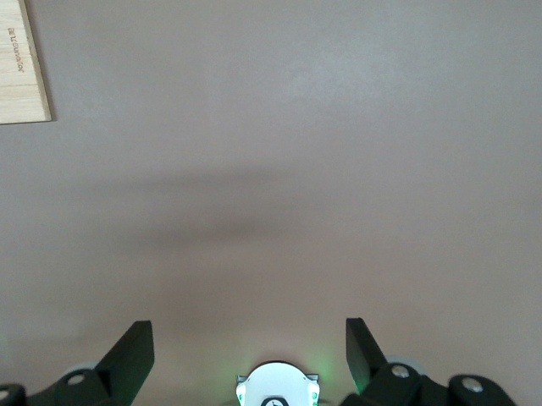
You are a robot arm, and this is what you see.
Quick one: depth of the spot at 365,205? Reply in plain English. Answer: The spot at 365,205 appears at a camera distance of 0.64 meters.
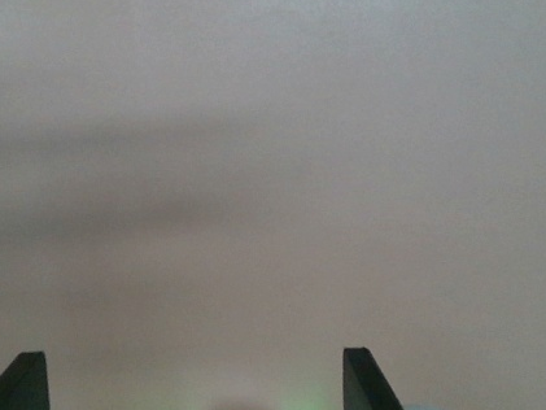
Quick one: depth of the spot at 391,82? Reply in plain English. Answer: The spot at 391,82 appears at a camera distance of 0.61 meters.
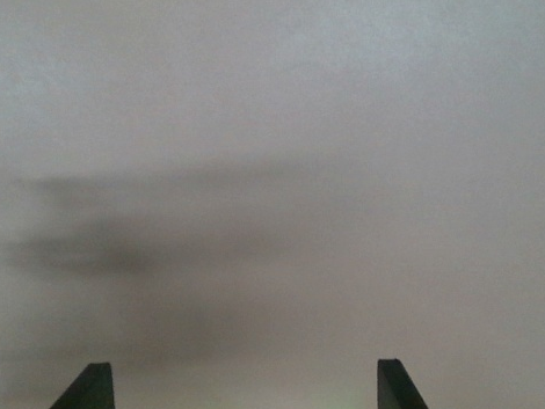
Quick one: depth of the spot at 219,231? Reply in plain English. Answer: The spot at 219,231 appears at a camera distance of 0.65 meters.
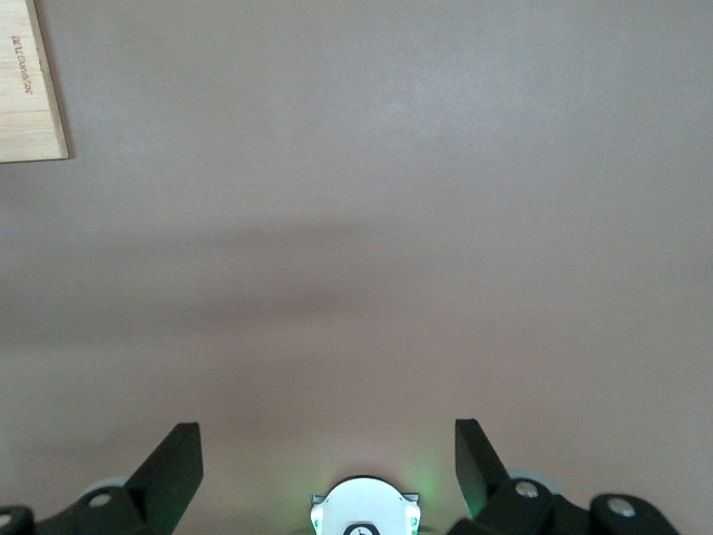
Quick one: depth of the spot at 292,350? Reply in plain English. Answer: The spot at 292,350 appears at a camera distance of 0.68 meters.
